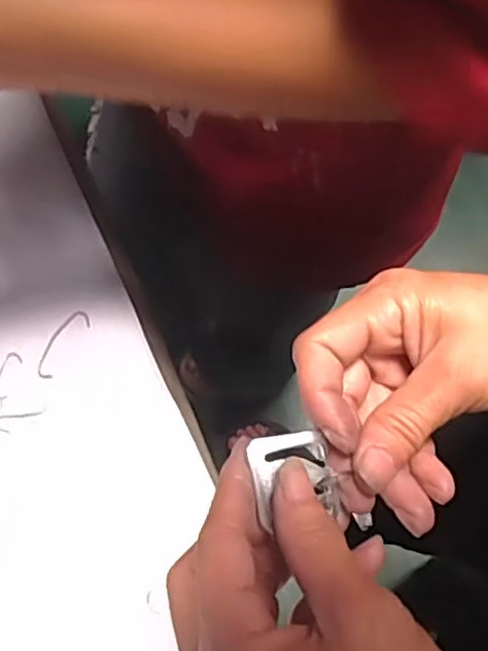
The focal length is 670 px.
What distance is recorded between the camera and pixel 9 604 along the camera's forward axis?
1.281ft

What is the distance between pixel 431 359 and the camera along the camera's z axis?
0.787 feet

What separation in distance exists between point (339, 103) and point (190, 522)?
0.257 m

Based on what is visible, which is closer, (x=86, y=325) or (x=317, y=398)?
(x=317, y=398)

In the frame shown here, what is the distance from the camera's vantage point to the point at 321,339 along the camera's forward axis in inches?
9.56

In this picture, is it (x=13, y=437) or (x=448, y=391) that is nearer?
(x=448, y=391)

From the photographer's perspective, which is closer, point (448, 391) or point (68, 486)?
point (448, 391)

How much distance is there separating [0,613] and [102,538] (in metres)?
0.068

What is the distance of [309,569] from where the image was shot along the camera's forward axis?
0.201 metres

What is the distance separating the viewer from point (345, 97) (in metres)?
0.276

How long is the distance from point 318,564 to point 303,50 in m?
0.192

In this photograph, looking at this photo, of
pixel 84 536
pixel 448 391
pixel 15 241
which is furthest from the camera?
pixel 15 241

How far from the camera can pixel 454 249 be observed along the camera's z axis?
120.2 centimetres

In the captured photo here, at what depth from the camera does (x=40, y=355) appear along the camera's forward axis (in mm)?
438

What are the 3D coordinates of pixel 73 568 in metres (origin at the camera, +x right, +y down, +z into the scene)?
(-0.100, 0.143, 0.397)

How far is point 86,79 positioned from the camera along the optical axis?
0.267 m

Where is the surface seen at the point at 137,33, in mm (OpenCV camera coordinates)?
(-41, -114, 256)

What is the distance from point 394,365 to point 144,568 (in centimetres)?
21.9

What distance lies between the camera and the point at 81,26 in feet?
0.823

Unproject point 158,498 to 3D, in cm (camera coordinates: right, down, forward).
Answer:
(-5.2, 10.5, 41.0)

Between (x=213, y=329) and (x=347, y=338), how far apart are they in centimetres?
48.4

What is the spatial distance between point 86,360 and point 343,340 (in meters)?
0.238

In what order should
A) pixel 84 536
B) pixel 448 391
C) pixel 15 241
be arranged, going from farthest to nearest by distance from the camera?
1. pixel 15 241
2. pixel 84 536
3. pixel 448 391
